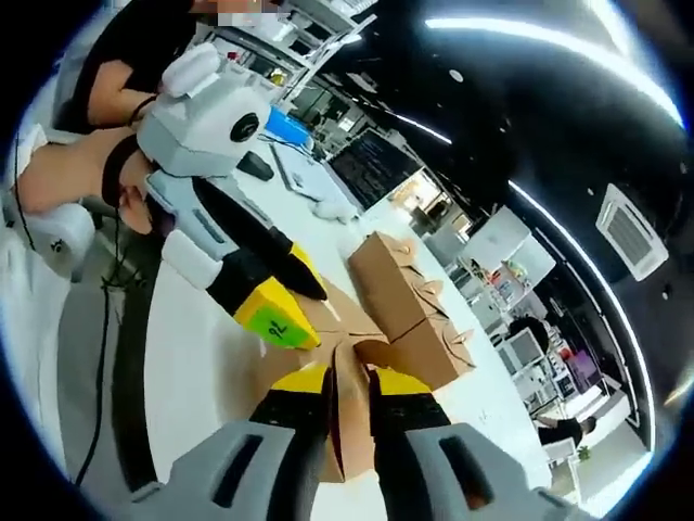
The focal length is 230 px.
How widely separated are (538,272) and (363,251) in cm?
401.4

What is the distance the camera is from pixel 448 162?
4.754m

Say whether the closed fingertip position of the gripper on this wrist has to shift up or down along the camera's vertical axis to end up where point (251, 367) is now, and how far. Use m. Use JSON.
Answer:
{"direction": "down", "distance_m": 0.037}

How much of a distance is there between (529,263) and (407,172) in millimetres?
3838

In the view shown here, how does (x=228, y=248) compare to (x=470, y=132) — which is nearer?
(x=228, y=248)

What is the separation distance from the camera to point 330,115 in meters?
4.735

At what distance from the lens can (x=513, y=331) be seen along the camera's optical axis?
2073 mm

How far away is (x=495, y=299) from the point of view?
297.9cm

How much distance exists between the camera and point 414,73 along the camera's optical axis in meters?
2.852

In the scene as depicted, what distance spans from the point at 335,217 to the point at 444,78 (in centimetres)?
361.3

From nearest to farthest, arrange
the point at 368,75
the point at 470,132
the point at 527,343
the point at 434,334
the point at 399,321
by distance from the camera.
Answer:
the point at 434,334 → the point at 399,321 → the point at 527,343 → the point at 470,132 → the point at 368,75

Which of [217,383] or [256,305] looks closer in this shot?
[256,305]

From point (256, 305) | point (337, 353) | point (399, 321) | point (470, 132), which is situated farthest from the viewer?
point (470, 132)

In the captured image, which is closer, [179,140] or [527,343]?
[179,140]

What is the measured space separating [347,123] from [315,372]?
5.823 metres

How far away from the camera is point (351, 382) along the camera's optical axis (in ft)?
0.399

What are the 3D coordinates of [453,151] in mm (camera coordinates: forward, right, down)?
(4535, 2423, -2583)

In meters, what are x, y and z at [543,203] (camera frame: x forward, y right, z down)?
(2.837, 3.380, -1.013)

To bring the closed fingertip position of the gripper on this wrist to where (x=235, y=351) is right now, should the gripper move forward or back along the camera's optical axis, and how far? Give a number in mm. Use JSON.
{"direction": "forward", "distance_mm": 44}

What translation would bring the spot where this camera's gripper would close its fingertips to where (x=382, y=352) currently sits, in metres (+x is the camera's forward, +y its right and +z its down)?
(0.014, 0.010, 0.005)

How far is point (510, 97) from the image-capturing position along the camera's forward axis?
5.621 ft

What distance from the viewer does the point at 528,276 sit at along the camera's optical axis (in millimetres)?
3001

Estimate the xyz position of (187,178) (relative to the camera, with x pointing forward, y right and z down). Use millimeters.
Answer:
(104, -97, -49)

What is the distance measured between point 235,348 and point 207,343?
1.05 inches

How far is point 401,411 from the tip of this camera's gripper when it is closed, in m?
0.058

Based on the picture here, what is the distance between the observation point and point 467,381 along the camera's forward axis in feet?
1.437

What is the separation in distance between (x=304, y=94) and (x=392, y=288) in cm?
595.8
